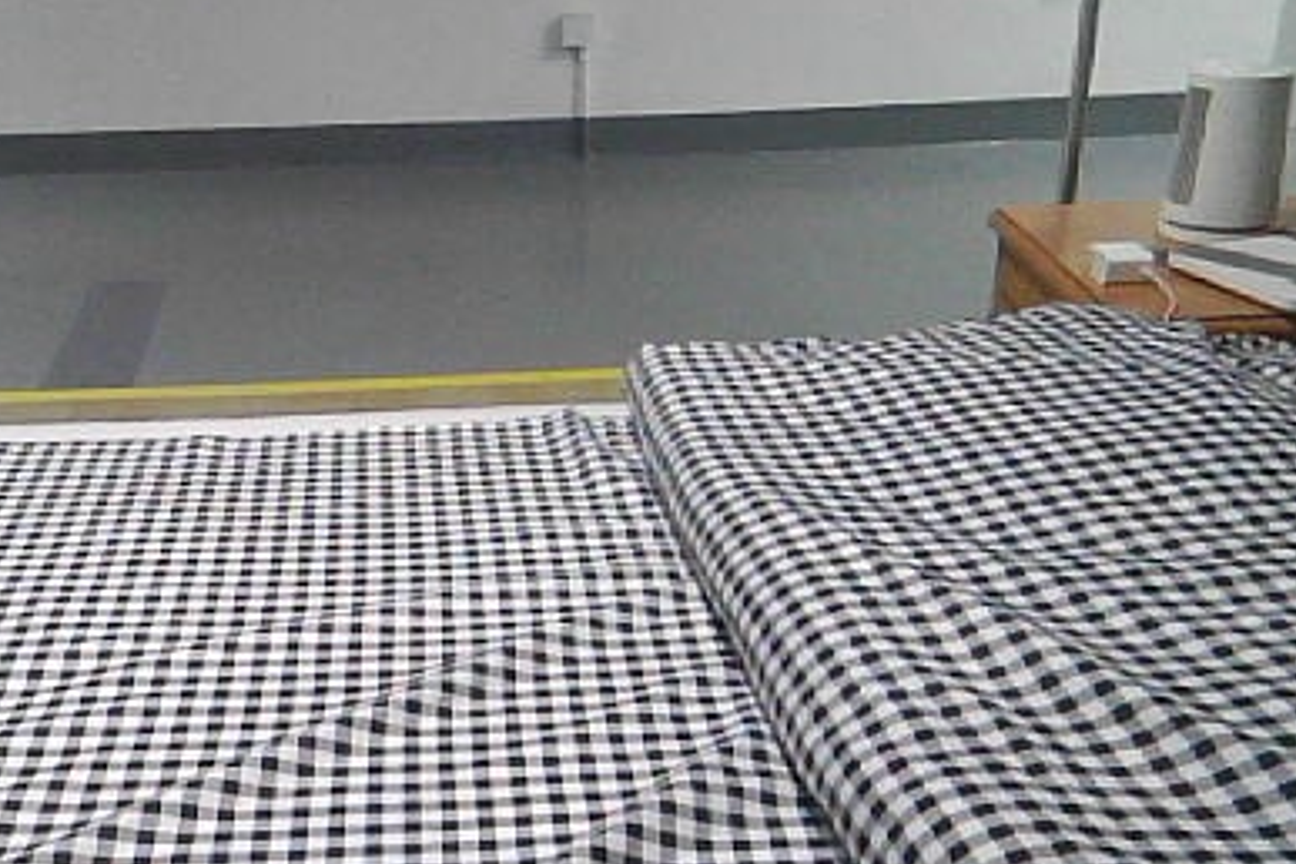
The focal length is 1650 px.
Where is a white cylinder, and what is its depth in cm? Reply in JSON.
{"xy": [1234, 138], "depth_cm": 190.1}
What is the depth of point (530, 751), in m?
0.989
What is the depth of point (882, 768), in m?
0.851
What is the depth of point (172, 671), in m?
1.088
